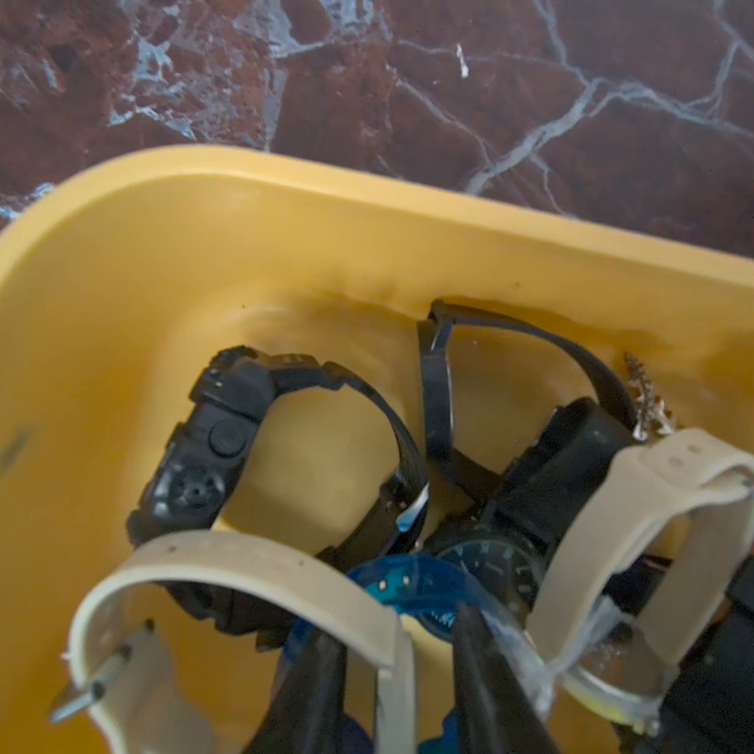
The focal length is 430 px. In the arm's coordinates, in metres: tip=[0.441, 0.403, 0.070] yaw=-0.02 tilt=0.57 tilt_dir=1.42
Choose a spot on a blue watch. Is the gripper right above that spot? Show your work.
Blue watch: at (396, 582)
Going straight down, the gripper lands at: (400, 622)
Gap right in the image ≈ 0.001 m
Gap up in the image ≈ 0.003 m
Image right, in the arm's axes = (cos(yaw), sin(yaw)) = (cos(-0.02), sin(-0.02)) = (1.000, -0.020)
Image up, in the arm's axes = (-sin(yaw), cos(yaw)) = (0.020, 1.000)
Move = gap right * image right + gap up * image up = 0.001 * (1.000, -0.020) + 0.003 * (0.020, 1.000) = (0.001, 0.003) m
Target = tip + move = (0.441, 0.403) + (0.001, 0.003) = (0.442, 0.406) m
Length of the move = sqrt(0.001^2 + 0.003^2) = 0.003 m
Lined up (within 0.02 m)? 0.003 < 0.02, so yes
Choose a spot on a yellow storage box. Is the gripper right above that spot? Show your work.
Yellow storage box: at (70, 328)
Going straight down, the gripper lands at: (400, 622)
Gap right in the image ≈ -0.075 m
Gap up in the image ≈ 0.061 m
Image right, in the arm's axes = (cos(yaw), sin(yaw)) = (cos(-0.02), sin(-0.02)) = (1.000, -0.020)
Image up, in the arm's axes = (-sin(yaw), cos(yaw)) = (0.020, 1.000)
Move = gap right * image right + gap up * image up = -0.075 * (1.000, -0.020) + 0.061 * (0.020, 1.000) = (-0.074, 0.062) m
Target = tip + move = (0.441, 0.403) + (-0.074, 0.062) = (0.367, 0.465) m
Length of the move = sqrt((-0.074)^2 + 0.062^2) = 0.097 m
Lined up (within 0.02 m)? 0.097 >= 0.02, so no
